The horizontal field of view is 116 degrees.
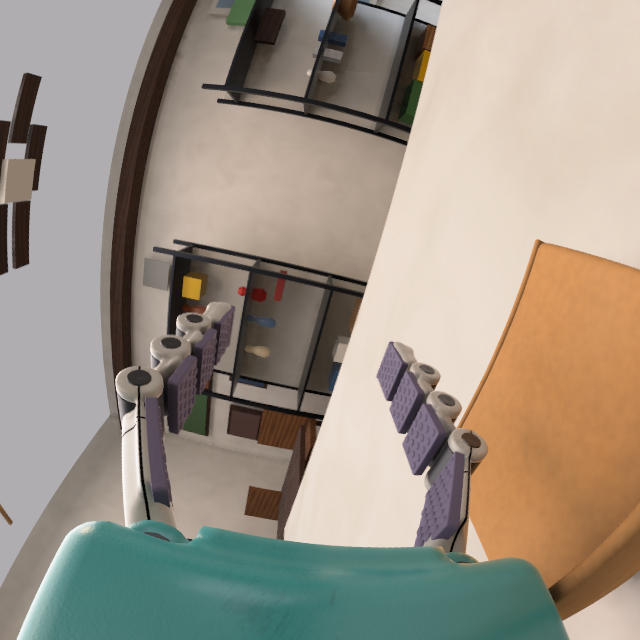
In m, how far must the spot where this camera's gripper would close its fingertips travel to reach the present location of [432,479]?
0.08

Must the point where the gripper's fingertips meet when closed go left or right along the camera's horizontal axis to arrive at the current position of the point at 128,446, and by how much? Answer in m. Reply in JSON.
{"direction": "left", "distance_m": 0.043}

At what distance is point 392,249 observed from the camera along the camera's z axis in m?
0.83

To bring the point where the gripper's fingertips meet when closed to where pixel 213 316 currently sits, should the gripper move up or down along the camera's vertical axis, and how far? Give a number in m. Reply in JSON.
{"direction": "up", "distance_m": 0.018}

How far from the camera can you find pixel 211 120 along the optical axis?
2.57 meters

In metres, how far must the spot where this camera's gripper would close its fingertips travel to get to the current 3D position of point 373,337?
0.71

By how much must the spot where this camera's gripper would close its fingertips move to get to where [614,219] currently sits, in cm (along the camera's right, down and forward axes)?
(25.8, -10.3, 3.0)

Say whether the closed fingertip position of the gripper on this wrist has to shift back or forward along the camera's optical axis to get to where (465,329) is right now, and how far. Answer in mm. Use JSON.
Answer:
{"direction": "forward", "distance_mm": 262}

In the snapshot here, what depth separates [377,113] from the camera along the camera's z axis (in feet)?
7.09

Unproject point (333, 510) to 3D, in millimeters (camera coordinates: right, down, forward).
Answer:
(38, 540, 788)

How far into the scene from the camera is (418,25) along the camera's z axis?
1.81 meters

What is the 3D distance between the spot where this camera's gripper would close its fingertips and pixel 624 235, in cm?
27.1

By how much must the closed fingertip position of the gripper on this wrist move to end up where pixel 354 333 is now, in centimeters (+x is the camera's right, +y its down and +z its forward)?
(12.2, 2.9, 91.6)

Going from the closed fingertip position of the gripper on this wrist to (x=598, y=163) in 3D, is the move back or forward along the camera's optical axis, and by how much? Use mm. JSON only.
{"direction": "forward", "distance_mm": 44}

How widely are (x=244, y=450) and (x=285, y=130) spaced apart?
13.034 feet

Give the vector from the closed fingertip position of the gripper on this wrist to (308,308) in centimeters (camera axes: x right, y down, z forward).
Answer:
(-9.7, -11.9, 267.7)

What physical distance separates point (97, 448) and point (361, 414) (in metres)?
4.18

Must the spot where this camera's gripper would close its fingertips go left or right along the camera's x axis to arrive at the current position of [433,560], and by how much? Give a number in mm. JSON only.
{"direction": "right", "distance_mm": 25}

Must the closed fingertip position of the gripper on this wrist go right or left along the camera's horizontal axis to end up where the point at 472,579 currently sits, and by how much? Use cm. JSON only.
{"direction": "right", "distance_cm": 3.0}

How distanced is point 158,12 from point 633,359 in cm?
433.3
